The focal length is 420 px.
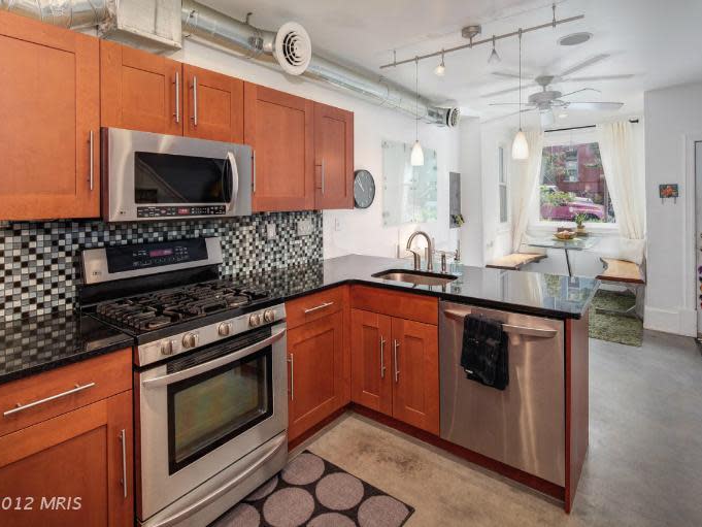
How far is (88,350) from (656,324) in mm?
5320

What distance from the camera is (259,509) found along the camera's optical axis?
6.51 feet

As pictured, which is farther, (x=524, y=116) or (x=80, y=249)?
(x=524, y=116)

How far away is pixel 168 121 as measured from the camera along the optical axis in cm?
201

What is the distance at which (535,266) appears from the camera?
22.8 feet

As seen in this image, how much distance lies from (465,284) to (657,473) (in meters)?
1.37

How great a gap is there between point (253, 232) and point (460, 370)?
1.58 m

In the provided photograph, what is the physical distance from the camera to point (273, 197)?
102 inches

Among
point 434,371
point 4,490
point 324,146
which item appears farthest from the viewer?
point 324,146

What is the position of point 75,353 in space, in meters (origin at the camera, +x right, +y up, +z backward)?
(-0.93, -0.30, -1.40)

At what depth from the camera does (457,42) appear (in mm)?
3189

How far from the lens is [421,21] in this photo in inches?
110

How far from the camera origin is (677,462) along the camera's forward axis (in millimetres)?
2367

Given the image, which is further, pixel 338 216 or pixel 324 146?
pixel 338 216

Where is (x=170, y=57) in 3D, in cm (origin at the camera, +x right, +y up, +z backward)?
(-105, 120, -243)

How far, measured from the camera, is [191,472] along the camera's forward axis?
174cm

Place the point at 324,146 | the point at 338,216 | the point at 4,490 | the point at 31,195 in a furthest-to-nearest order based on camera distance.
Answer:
1. the point at 338,216
2. the point at 324,146
3. the point at 31,195
4. the point at 4,490

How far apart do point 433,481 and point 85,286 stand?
2.00 metres

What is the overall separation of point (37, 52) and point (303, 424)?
2139mm

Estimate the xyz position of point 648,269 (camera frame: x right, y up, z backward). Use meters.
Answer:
(3.23, -0.07, -4.69)

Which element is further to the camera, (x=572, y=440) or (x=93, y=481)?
(x=572, y=440)

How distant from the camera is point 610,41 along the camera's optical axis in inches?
126

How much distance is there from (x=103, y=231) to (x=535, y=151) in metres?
6.32
